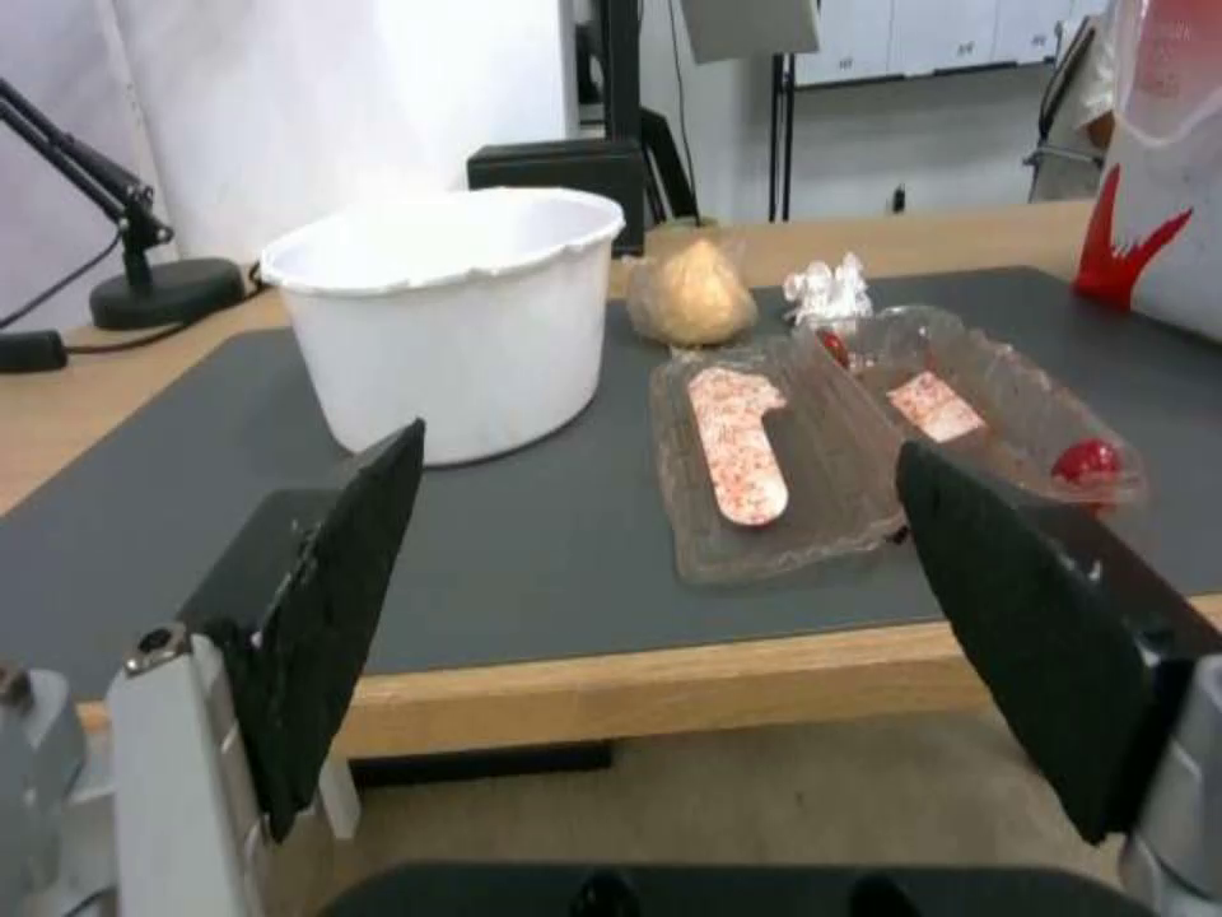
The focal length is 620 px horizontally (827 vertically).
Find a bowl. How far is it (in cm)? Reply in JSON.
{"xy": [444, 319], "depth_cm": 31.9}
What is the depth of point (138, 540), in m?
0.319
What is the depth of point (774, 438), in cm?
34.5
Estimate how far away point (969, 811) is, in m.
1.074
